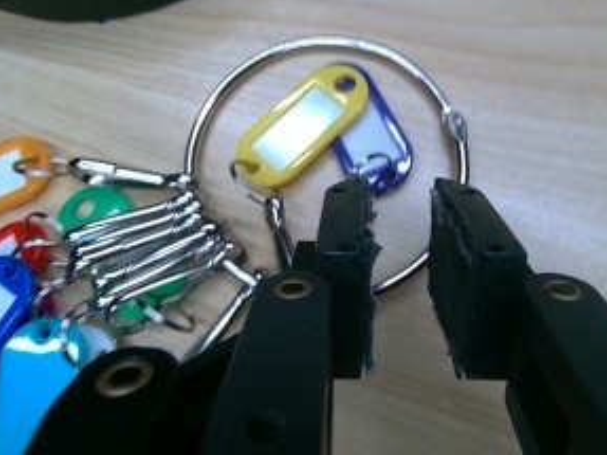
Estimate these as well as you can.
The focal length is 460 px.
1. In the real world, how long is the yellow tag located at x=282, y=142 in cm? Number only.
4.8
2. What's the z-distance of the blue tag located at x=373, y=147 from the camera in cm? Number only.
13.9
